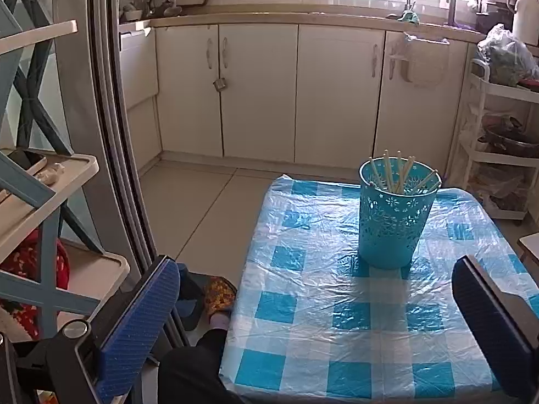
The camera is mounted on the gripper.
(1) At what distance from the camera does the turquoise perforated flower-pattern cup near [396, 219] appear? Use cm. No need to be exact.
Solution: roughly 49 cm
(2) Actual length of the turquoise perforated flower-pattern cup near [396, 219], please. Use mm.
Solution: roughly 194 mm
